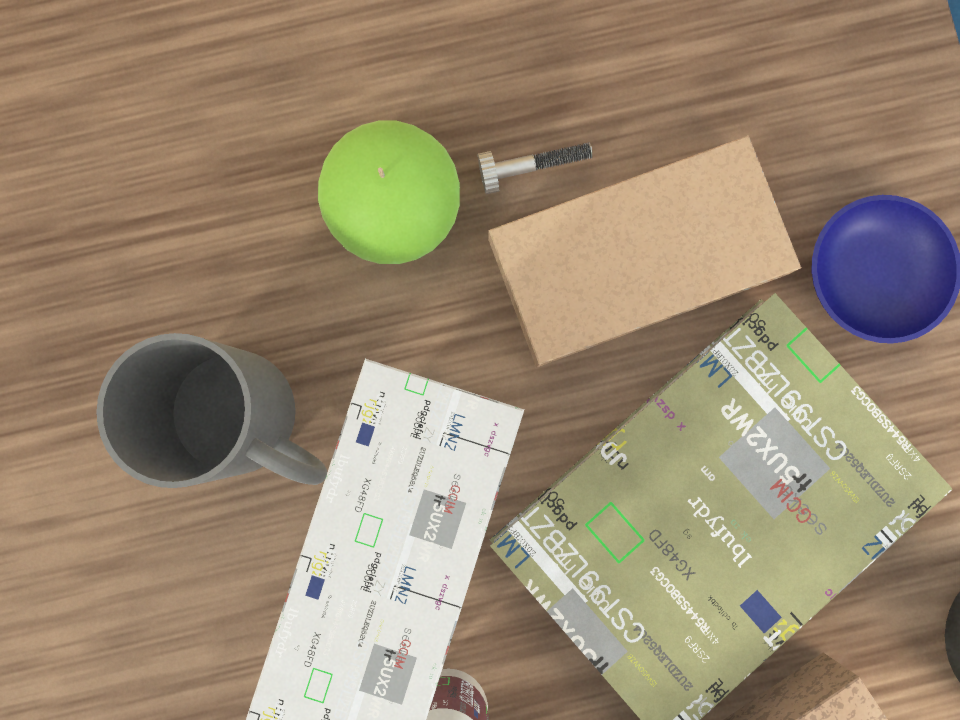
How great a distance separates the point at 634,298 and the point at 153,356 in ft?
0.855

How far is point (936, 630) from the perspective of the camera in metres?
0.518

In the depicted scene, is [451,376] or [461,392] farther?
[451,376]

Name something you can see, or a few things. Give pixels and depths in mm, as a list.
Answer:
- bolt [527,164]: 520 mm
- bowl [886,269]: 528 mm

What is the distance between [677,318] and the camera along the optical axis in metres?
0.530

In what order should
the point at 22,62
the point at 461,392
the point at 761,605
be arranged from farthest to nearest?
the point at 22,62 → the point at 761,605 → the point at 461,392

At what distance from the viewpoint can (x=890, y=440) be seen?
50.0cm

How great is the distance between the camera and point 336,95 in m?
0.540

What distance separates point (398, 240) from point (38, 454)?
0.253 metres

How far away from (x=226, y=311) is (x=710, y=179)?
0.963 feet

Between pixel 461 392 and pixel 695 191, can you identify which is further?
pixel 695 191

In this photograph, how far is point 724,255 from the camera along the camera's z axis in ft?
1.658

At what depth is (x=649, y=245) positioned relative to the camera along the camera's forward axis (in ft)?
1.659

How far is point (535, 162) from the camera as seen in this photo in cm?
52.0

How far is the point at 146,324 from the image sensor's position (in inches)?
20.88

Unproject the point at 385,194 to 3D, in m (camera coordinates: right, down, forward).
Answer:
(-0.049, -0.086, 0.463)

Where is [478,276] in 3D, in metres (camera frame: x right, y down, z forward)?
(-0.001, -0.050, 0.532)

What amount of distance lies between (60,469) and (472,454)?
1.036 ft
